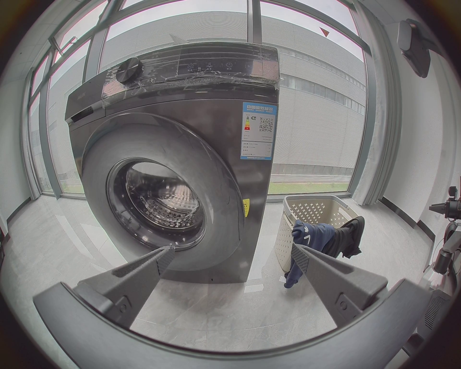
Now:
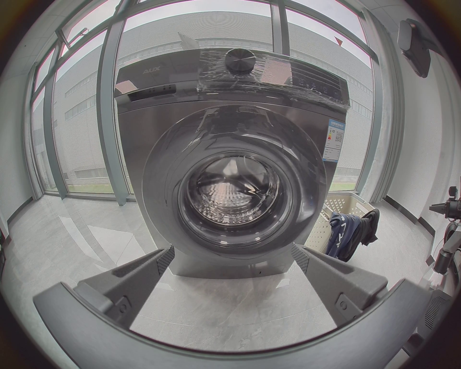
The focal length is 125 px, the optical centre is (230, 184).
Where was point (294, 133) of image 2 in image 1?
[172, 131]
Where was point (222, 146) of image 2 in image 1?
[122, 154]
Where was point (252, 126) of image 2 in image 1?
[135, 131]
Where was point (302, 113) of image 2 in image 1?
[196, 104]
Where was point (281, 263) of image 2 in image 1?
[233, 273]
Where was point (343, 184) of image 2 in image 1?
[336, 185]
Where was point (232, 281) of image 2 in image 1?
[187, 284]
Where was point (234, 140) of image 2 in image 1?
[127, 148]
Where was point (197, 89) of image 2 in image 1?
[103, 107]
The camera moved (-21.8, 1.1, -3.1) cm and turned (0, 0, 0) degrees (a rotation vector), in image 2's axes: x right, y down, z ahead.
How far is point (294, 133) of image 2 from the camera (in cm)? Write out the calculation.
Match in image 1: (172, 131)
Lens distortion: too large to triangulate
Depth by eye ≈ 21.6 cm
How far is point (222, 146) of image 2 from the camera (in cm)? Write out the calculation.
Match in image 1: (122, 154)
Lens distortion: too large to triangulate
Depth by eye ≈ 24.6 cm
